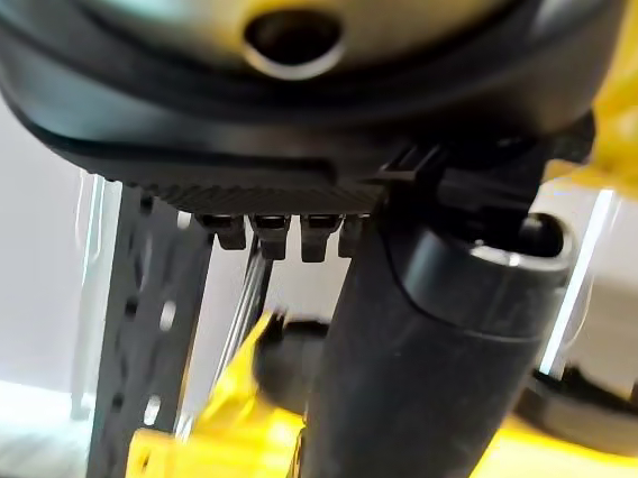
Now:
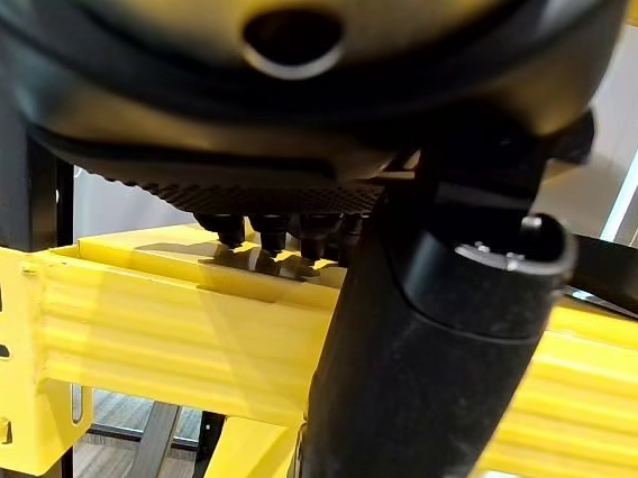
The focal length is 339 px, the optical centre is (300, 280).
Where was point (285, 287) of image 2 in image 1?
hidden
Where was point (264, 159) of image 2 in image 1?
on the gripper
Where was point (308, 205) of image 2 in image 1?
on the gripper
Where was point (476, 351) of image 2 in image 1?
on the gripper
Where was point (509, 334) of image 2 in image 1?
on the gripper
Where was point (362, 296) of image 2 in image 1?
on the gripper
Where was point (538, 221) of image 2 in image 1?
on the gripper
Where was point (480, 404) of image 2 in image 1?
on the gripper
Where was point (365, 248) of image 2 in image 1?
on the gripper
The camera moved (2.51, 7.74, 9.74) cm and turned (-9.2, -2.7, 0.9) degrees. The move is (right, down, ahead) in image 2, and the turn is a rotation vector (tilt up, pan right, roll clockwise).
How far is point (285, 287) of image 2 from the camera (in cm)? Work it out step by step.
In image 1: hidden, so can't triangulate
Depth ≈ 11.3 cm
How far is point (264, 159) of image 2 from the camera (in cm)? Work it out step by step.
In image 1: it moves with the camera, so can't triangulate
Depth ≈ 6.0 cm
